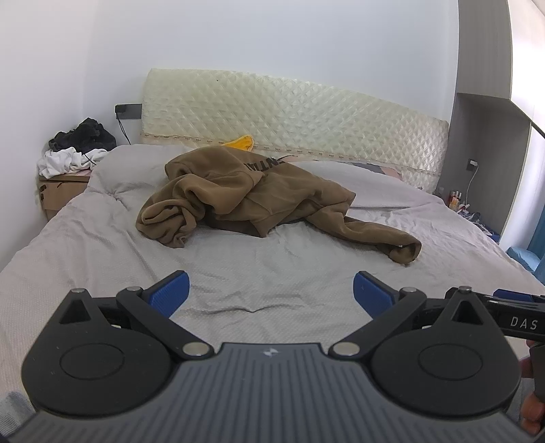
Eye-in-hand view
**Question:** Distance from the spot at (124, 167) to the spot at (308, 28) (centimetres)?
**Answer:** 116.1 cm

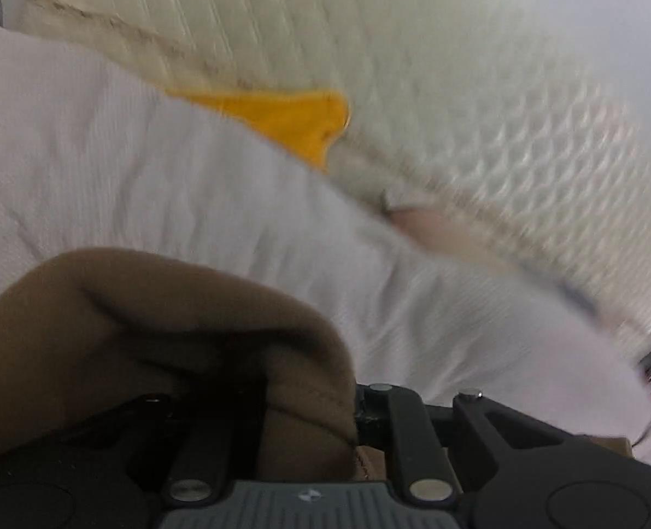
**Question:** Distance from the spot at (50, 102) to the spot at (459, 293) (centimetres)?
**Answer:** 47.9 cm

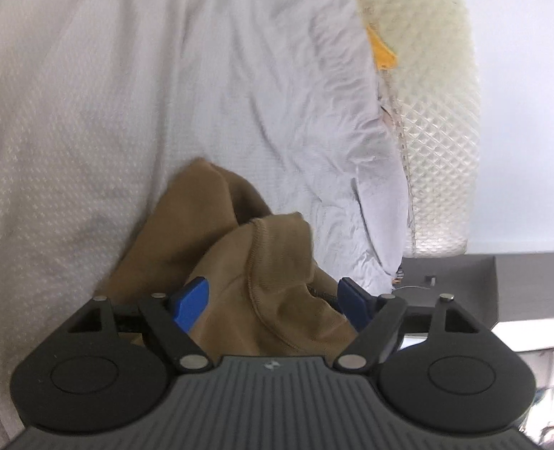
**Question:** Distance from the spot at (88, 274) to the spot at (387, 54) (centimetres)?
**Answer:** 96.1 cm

